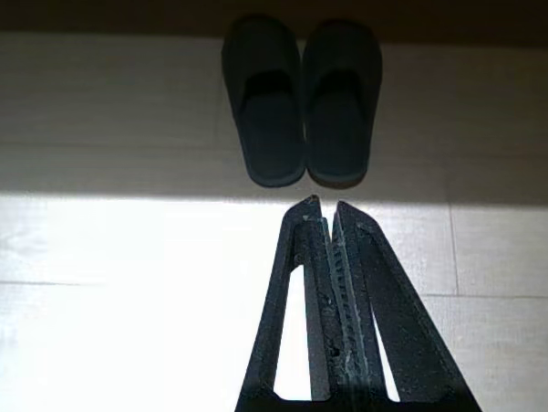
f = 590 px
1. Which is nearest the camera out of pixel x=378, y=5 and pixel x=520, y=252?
pixel x=520, y=252
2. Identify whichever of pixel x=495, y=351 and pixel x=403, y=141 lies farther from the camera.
pixel x=403, y=141
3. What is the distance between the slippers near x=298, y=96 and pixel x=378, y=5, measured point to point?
21.9 cm
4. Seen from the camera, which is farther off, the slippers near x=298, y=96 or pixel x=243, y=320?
the slippers near x=298, y=96
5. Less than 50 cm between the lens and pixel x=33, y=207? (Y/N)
N
